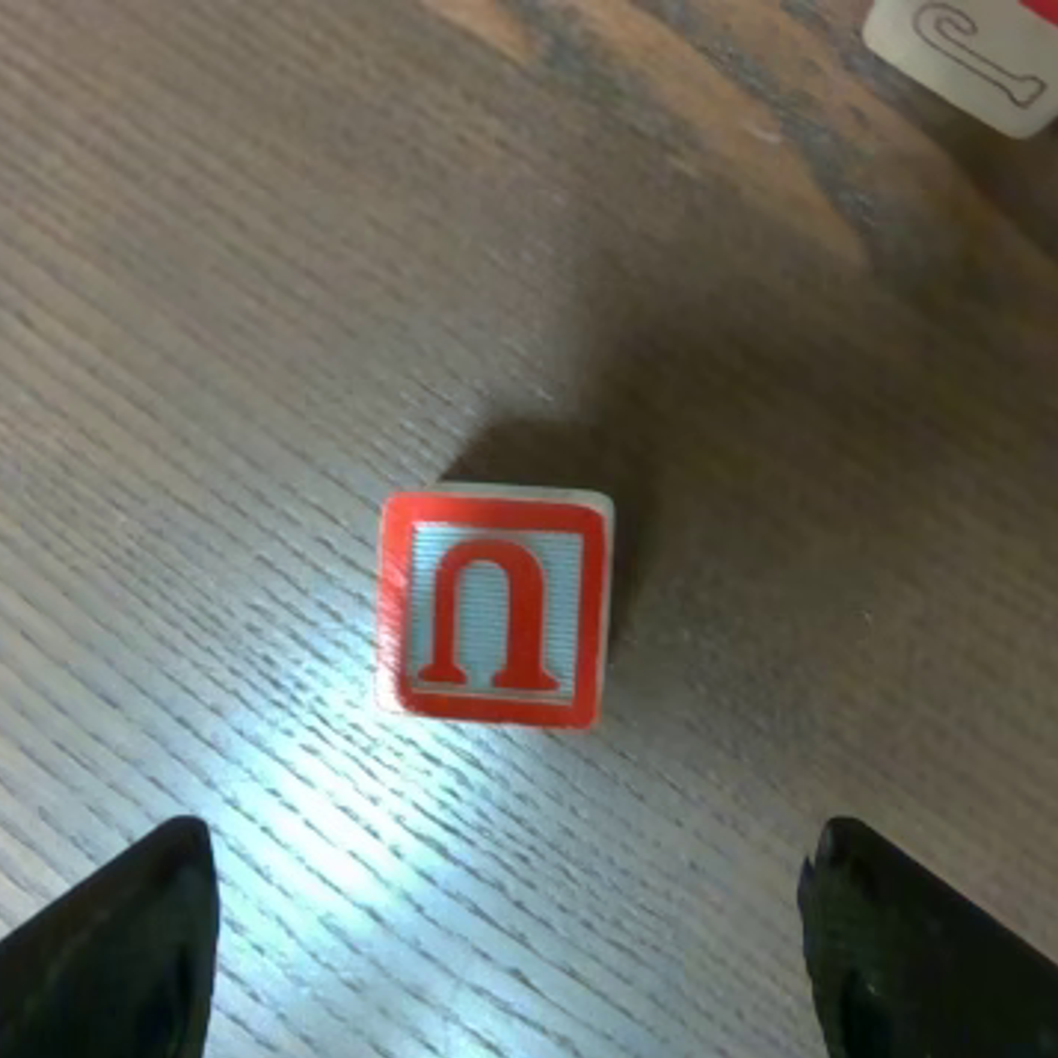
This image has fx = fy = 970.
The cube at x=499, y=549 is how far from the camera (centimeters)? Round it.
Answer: 13 centimeters.
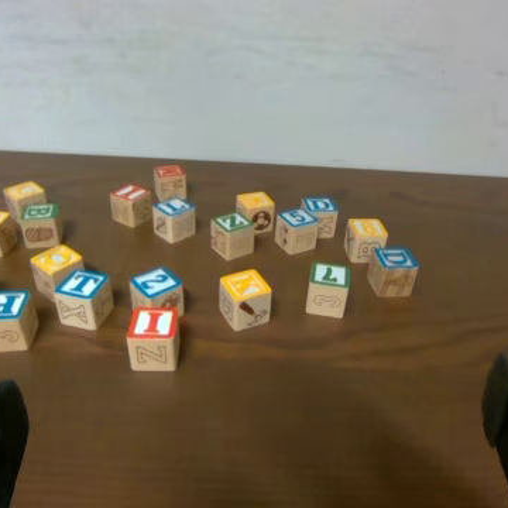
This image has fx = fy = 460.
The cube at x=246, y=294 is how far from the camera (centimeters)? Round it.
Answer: 33 centimeters.
